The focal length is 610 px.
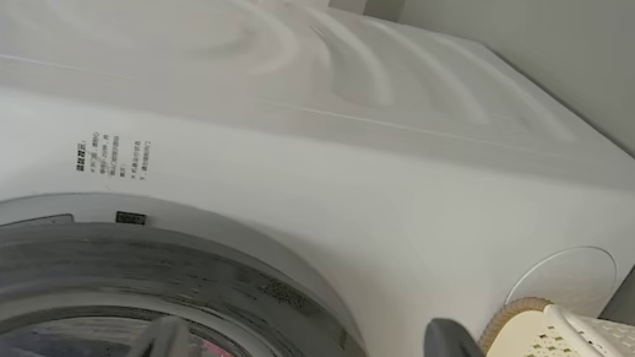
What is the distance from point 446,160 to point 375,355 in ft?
0.644

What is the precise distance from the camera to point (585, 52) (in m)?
0.718

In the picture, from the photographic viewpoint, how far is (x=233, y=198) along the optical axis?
43.9 cm

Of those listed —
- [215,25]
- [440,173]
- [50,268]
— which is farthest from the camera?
[215,25]

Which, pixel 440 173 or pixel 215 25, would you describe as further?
pixel 215 25

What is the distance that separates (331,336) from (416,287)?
0.340 ft

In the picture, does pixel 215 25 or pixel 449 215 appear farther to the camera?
pixel 215 25

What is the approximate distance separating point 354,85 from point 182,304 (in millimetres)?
267

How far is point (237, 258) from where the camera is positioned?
0.404 m

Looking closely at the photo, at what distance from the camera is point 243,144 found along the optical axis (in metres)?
0.422

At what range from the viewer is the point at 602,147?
23.94 inches

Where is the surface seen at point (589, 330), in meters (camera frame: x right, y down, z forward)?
(0.199, 0.111, 0.440)

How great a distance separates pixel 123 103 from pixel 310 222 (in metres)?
0.158

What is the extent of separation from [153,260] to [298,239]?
12.2 centimetres

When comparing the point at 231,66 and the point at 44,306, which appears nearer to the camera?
the point at 44,306

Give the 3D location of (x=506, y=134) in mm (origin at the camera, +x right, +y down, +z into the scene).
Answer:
(167, -37, 562)

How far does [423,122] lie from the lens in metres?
0.524

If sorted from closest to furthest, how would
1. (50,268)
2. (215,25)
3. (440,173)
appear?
(50,268) < (440,173) < (215,25)

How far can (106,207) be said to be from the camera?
1.347 feet

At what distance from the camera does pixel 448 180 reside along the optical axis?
1.543 ft

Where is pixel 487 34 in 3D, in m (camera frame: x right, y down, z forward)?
(0.239, -0.200, 0.923)

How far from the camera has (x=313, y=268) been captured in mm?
478

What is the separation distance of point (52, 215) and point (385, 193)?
237mm
